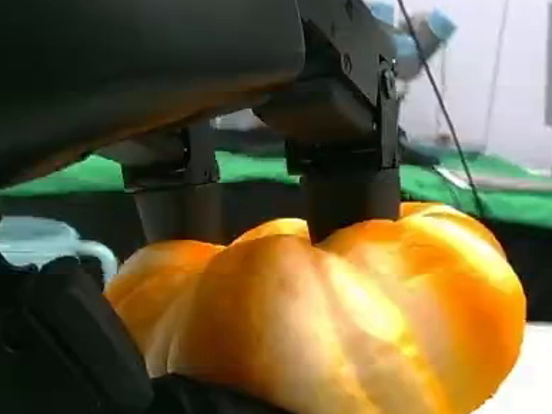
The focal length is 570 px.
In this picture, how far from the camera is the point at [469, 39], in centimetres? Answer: 186
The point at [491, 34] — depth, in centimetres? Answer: 185
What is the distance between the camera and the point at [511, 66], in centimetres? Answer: 187
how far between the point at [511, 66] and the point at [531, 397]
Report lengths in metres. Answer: 1.72
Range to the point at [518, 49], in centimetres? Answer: 186
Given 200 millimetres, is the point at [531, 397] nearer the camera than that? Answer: no
